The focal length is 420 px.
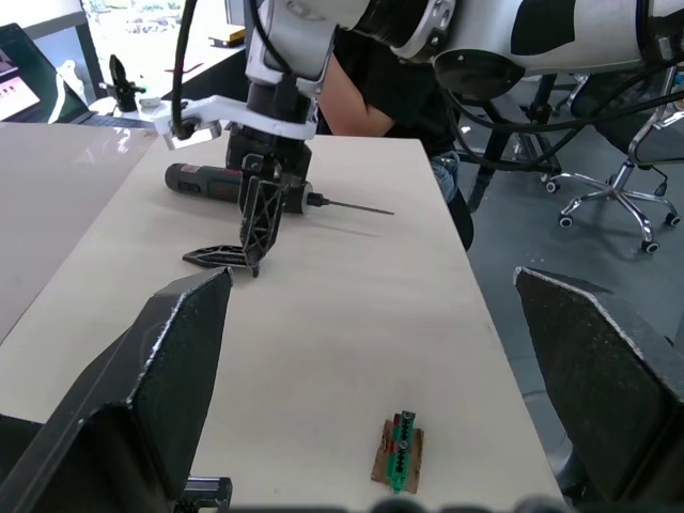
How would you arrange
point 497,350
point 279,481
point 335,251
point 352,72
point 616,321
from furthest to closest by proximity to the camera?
point 352,72 → point 335,251 → point 497,350 → point 279,481 → point 616,321

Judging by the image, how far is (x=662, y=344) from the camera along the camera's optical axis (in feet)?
0.207

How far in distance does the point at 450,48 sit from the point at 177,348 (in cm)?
30.1

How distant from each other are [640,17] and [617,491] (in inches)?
11.12

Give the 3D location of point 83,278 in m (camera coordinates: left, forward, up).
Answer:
(0.231, 0.377, -0.022)

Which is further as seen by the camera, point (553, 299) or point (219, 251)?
point (219, 251)

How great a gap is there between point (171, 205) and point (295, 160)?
7.75 inches

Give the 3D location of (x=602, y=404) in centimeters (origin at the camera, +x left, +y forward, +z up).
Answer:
(-4.4, 7.0, -2.5)

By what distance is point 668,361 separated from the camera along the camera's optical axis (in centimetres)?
6.1

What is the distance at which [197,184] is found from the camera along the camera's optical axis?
476 millimetres

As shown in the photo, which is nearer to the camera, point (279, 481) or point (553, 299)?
point (553, 299)

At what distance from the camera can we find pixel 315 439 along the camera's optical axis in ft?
0.888

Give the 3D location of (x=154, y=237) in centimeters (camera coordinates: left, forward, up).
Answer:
(18.8, 42.6, 1.6)

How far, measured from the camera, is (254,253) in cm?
35.6

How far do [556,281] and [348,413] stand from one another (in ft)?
0.763

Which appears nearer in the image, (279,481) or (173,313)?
(173,313)

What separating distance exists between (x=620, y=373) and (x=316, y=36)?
29.3 centimetres

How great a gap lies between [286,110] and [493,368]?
0.822ft

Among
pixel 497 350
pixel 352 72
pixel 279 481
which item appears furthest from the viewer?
pixel 352 72

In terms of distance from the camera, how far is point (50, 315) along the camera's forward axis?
1.119 ft

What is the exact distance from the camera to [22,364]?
30.4 cm

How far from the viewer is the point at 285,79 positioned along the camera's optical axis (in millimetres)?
310

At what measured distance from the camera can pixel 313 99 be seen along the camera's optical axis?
0.330 m
